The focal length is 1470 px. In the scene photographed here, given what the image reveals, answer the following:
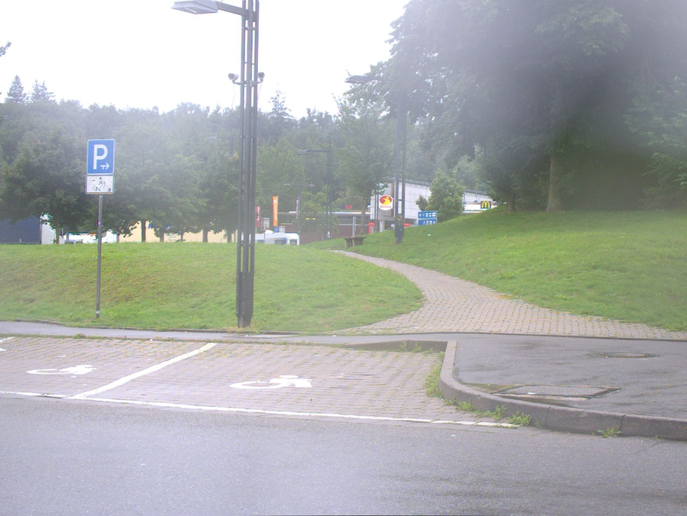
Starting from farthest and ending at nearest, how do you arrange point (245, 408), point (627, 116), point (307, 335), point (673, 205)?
point (627, 116) → point (673, 205) → point (307, 335) → point (245, 408)

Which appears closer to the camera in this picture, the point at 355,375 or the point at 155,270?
the point at 355,375

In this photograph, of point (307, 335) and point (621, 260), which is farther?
point (621, 260)

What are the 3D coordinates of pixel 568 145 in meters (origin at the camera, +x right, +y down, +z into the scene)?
(7.08, -3.51, 46.13)

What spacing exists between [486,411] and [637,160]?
37.4 m

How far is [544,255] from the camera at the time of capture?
32621mm

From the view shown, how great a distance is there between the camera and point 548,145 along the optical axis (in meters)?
44.4

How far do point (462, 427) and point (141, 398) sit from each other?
4.01 metres

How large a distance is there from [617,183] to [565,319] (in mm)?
28204

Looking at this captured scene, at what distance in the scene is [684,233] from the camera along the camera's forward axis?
34979 mm

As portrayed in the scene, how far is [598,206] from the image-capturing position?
4947 cm

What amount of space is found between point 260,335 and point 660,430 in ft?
39.2

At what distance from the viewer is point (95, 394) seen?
14995 mm

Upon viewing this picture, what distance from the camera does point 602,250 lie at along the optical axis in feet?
102

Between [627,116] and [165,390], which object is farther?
[627,116]

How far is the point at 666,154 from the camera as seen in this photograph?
47313 mm

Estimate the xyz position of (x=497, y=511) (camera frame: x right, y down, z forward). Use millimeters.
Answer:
(867, 1409, 8255)

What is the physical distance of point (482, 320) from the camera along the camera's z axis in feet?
74.9

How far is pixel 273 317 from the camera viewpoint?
24363 millimetres

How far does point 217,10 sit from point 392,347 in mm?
6055

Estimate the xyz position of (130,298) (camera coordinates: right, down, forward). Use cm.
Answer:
(-403, 77, 2795)

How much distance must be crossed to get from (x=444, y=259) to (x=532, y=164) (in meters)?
13.5

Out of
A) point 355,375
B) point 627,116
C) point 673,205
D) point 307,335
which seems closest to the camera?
point 355,375
